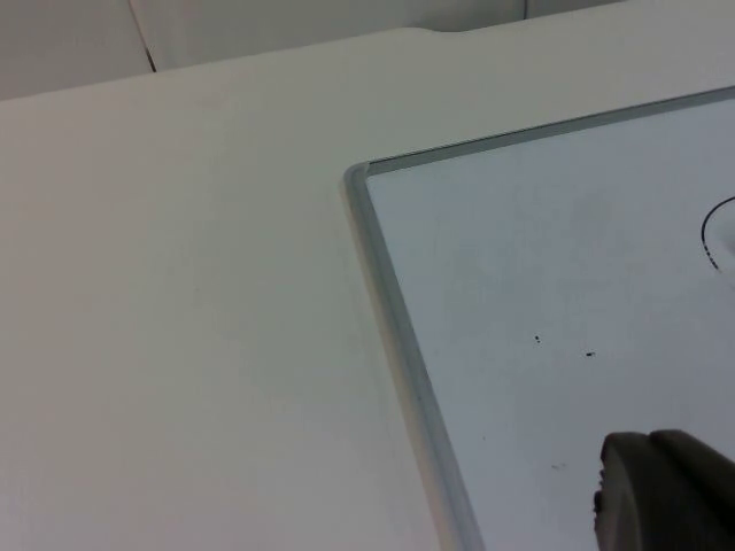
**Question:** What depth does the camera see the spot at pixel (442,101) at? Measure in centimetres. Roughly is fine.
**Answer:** 64 cm

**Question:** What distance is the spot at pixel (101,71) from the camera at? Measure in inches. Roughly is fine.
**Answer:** 28 in

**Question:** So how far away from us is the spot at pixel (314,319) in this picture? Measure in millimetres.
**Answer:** 481 mm

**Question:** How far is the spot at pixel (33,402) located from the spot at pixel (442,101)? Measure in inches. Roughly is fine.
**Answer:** 16 in

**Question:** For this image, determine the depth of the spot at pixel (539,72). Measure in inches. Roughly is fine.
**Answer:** 26 in

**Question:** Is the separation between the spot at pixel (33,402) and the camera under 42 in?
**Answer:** Yes

